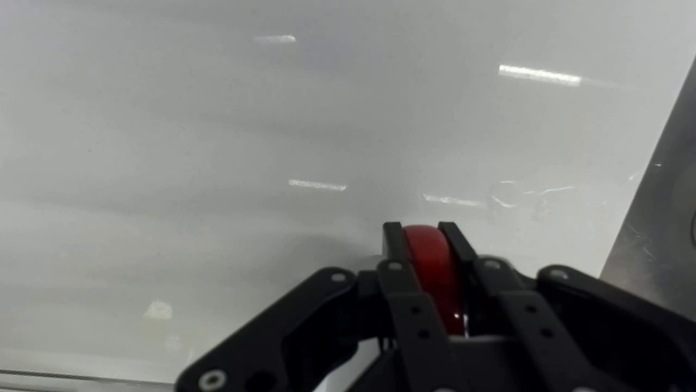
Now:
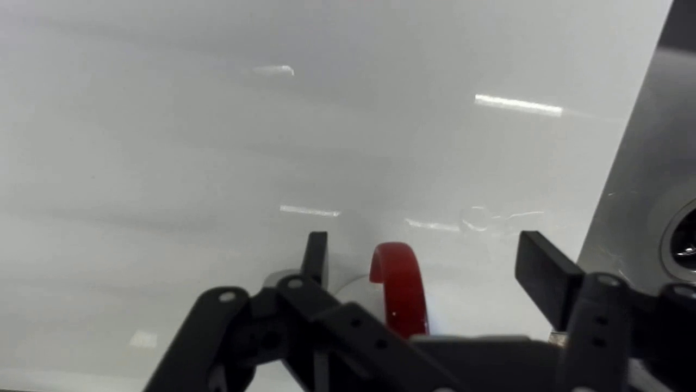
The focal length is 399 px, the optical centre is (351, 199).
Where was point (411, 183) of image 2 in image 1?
[435, 155]
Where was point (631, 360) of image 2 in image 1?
on the gripper
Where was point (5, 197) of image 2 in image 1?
out of view
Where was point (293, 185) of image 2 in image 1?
[306, 158]
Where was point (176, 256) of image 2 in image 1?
[182, 234]
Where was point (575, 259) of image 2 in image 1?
[614, 237]
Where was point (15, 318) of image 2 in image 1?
[17, 299]
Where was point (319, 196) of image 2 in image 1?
[334, 169]
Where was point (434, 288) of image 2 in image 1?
hidden
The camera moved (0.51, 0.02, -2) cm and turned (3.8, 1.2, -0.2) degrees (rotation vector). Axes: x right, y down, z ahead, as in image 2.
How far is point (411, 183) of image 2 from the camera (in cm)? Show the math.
Same point in image 1: (435, 155)
Lens distortion: small
Without the rotation = (435, 155) rotated by (-3.8, -1.2, 0.2) degrees = (426, 182)
Shift in x = 426 − 411 = 15 px
Pixels from centre = 426 − 351 = 75 px
Depth = (focal length × move right − pixels from centre × move ahead) ÷ shift = (399 × 0.51 − 75 × (-2)) ÷ 15 = (203.49 − (-150)) ÷ 15 = 353.49 ÷ 15 = 23.6 cm
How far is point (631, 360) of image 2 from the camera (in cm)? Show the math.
Same point in image 1: it moves with the camera, so can't triangulate
Estimated depth ≈ 8.3 cm
